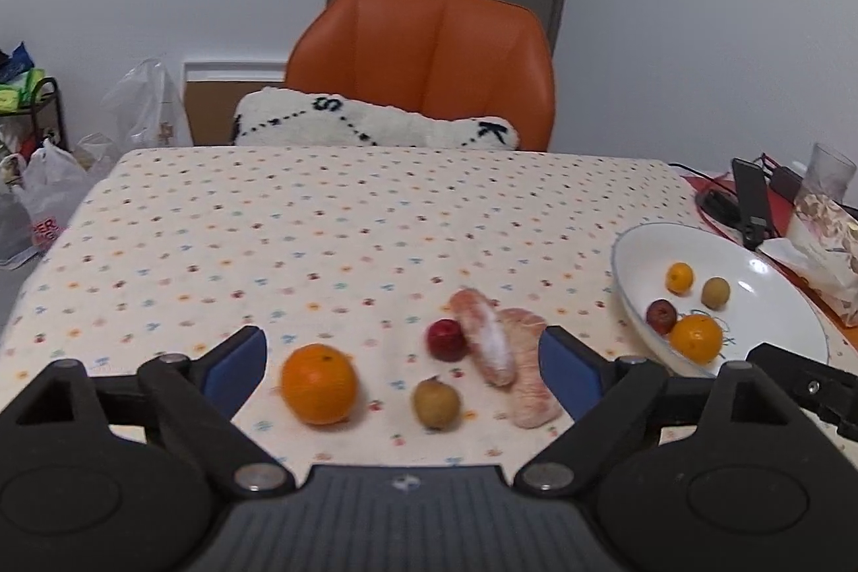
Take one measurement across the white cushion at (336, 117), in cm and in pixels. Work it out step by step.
Actual span: about 45.9 cm
Opposite edges: (234, 116), (507, 121)
Span in pixels = sqrt((507 - 234)^2 + (121 - 116)^2) = 273 px
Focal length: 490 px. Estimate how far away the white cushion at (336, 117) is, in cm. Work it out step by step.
Depth = focal length * actual span / span in pixels = 490 * 45.9 / 273 = 82.4 cm
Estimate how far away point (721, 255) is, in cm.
38.3
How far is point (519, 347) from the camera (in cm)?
28.7
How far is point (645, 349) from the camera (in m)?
0.31
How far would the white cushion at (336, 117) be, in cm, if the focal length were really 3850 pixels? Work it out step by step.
Depth = focal length * actual span / span in pixels = 3850 * 45.9 / 273 = 647.3 cm
